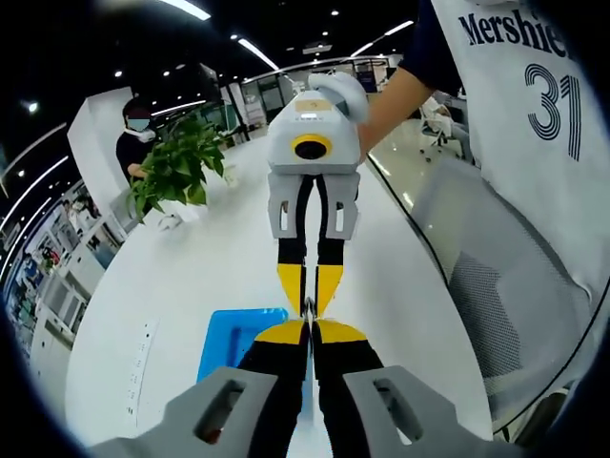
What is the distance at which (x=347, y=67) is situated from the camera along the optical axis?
4473 millimetres

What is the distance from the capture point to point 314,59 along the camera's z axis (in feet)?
14.240

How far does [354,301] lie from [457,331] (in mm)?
172

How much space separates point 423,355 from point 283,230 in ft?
0.784

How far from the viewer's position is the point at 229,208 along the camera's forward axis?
638 millimetres

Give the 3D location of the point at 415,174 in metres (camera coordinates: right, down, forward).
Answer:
(1.211, -0.634, 1.991)

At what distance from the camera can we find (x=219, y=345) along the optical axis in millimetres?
249

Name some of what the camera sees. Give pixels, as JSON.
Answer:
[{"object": "person", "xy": [134, 143]}]

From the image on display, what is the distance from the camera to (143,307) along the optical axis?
0.361m

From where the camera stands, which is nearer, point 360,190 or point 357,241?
point 357,241

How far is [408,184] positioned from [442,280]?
1.902 meters

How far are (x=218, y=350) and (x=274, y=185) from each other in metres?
0.253

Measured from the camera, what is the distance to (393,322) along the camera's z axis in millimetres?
247

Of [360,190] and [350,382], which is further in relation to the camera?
[360,190]

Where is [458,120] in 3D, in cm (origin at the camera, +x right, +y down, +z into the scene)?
(266.4, -193.3, 240.7)

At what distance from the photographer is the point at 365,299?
289 mm

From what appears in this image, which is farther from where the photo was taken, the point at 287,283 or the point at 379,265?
the point at 379,265

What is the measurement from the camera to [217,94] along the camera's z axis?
57.10 inches
